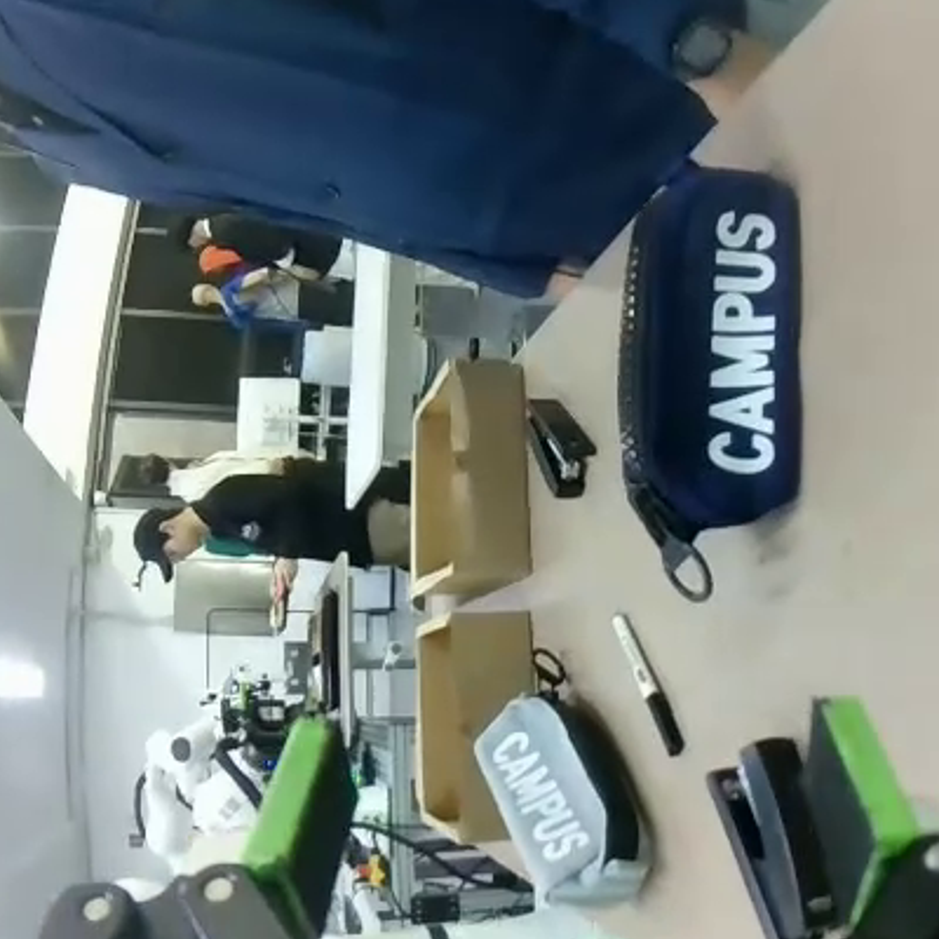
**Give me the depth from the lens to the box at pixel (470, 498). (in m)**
About 0.872 meters.

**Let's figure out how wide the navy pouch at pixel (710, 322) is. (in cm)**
About 10.2 centimeters.

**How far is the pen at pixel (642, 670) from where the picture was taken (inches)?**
About 24.5 inches.

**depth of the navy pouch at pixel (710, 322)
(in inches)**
About 17.9 inches.

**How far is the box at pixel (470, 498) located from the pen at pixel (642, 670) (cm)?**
About 31.8 centimeters.

